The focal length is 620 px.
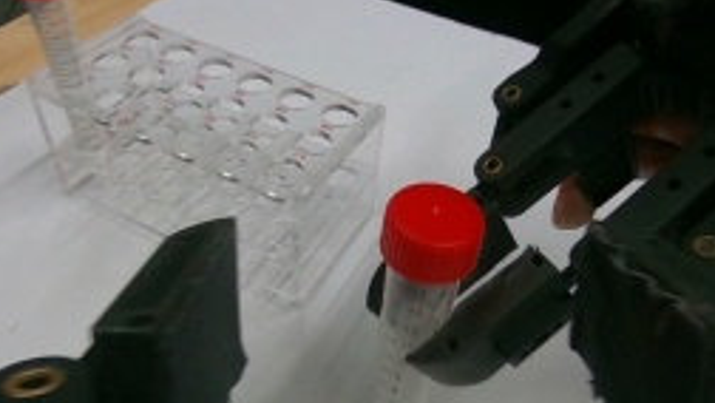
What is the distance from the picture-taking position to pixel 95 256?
0.313 meters

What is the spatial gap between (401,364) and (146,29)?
0.863 feet

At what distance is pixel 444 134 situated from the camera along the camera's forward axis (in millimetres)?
407

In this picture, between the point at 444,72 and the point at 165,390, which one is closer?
the point at 165,390

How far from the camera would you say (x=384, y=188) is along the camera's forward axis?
1.209 ft

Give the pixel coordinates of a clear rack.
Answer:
(219, 140)

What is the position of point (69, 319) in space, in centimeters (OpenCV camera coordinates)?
(-13.6, 5.6, 28.6)

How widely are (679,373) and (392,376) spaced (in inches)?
3.61

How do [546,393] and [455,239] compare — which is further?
[546,393]

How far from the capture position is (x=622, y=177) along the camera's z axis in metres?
0.190

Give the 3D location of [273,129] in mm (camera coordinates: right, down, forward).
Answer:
(-39, -33, 291)

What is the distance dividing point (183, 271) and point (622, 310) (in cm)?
6.2

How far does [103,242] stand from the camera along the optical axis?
0.321m

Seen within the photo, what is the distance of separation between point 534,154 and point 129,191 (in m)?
0.248

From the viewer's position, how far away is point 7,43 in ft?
1.581

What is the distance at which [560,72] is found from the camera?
169mm

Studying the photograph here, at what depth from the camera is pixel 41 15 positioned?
0.878 ft

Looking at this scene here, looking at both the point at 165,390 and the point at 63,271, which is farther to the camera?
the point at 63,271
